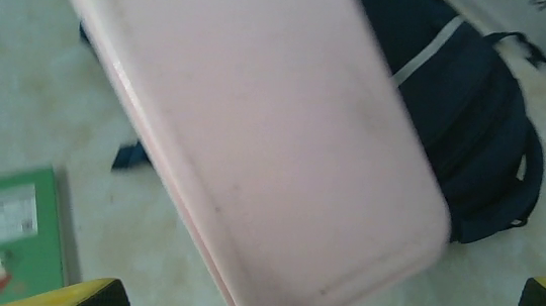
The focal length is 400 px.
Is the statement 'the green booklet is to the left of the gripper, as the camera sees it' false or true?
true
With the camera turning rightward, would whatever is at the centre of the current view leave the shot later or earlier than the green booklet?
later
